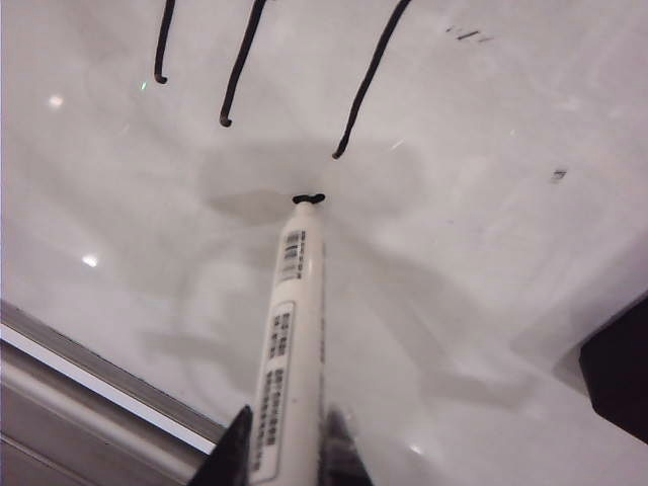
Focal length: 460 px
distant one of point 207,350, point 528,354 ... point 207,350
camera range to point 335,394 ... 0.224 m
camera proximity point 99,366 vs point 57,21 ... point 57,21
point 487,224 camera range ... 0.156 m
point 128,155 depth ... 0.180 m
straight-line distance point 57,21 to point 528,354 ... 0.209 m
